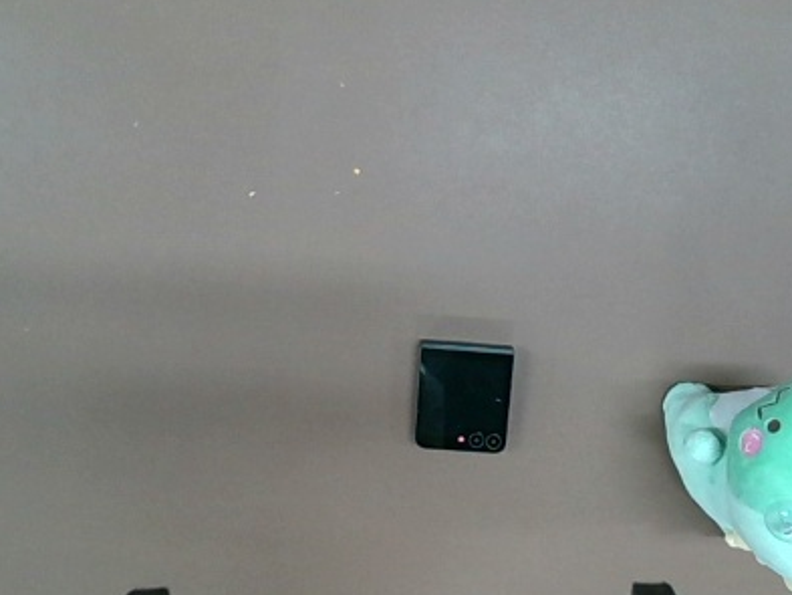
The real width of the black phone seen at (464, 378) is roughly 6.9 cm.
